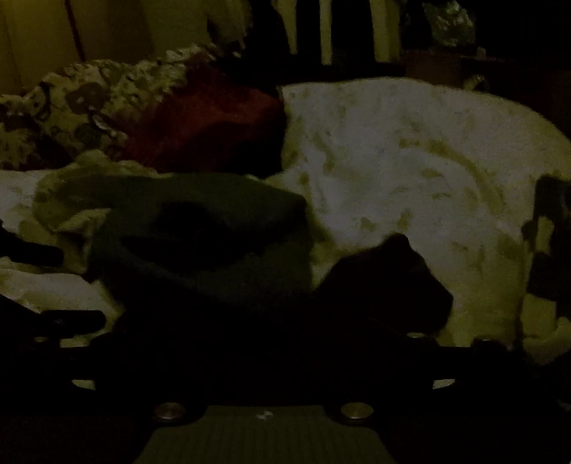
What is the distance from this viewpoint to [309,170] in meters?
0.578

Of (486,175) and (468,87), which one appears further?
(468,87)

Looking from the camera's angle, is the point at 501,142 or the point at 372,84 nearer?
the point at 501,142

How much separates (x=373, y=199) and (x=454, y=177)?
145 mm

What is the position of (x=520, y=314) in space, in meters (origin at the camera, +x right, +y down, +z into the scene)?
(0.168, 0.056, 0.176)

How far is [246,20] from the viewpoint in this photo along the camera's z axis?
5.318 feet

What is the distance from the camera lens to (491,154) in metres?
0.489

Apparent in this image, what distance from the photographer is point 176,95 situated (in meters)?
0.551

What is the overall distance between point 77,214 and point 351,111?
0.696 metres

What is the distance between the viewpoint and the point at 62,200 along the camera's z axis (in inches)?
12.99

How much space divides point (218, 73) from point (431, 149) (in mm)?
446

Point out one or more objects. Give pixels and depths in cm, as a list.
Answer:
- headboard [329, 12]: 147.3 cm
- garment [200, 239]: 33.9 cm

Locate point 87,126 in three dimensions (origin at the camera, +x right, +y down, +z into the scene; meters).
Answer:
(-0.325, -0.181, 0.438)

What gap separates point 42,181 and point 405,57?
172.8 cm

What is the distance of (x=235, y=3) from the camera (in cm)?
157.6

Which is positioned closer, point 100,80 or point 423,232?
point 423,232

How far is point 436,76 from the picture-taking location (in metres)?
1.425

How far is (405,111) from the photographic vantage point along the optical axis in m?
0.731
